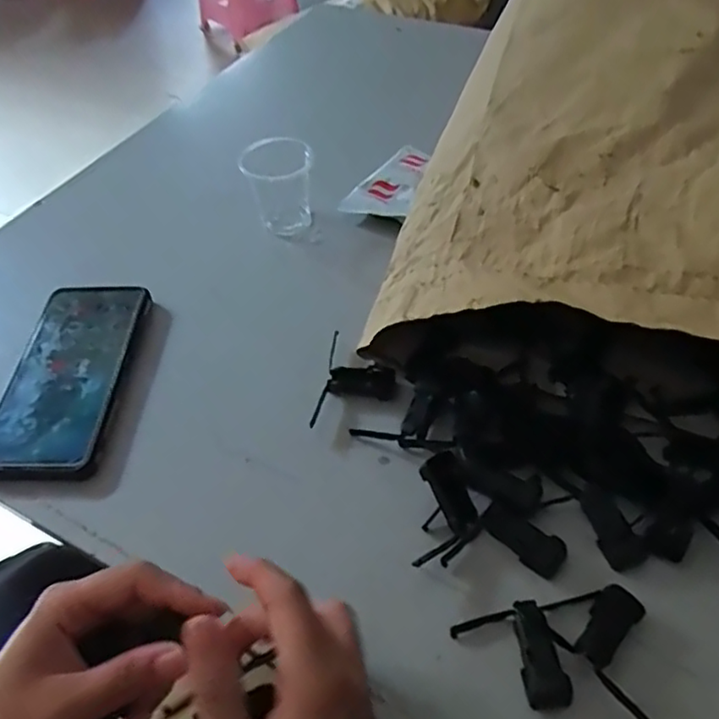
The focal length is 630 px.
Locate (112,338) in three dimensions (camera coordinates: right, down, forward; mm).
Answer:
(-184, -15, 466)

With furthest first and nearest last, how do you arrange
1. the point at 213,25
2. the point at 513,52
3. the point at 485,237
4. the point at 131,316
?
the point at 213,25 → the point at 513,52 → the point at 131,316 → the point at 485,237

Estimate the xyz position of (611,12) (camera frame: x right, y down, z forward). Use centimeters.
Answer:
(21.1, -29.1, 52.3)

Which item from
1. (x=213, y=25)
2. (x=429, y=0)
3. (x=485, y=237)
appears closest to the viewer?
(x=485, y=237)

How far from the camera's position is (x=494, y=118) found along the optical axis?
19.26 inches

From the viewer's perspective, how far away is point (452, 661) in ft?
1.070

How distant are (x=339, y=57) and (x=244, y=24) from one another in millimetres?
1593

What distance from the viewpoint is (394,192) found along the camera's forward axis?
0.576m

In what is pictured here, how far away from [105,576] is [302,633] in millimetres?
100

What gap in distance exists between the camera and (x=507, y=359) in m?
0.433

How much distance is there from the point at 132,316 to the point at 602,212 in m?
0.343

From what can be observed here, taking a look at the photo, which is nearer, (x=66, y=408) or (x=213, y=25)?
(x=66, y=408)

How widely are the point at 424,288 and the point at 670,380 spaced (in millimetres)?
170

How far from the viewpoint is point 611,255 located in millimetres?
381

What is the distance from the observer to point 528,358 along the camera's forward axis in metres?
0.429

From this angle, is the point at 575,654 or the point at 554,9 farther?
the point at 554,9

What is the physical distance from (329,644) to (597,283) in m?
0.252

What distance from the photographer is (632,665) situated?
319 millimetres

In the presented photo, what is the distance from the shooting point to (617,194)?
0.413 m

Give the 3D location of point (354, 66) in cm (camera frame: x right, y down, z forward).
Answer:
(-0.8, -40.5, 86.5)

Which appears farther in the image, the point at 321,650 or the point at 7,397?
the point at 7,397

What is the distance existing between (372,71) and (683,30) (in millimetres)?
487

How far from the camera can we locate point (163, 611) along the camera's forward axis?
0.969 feet
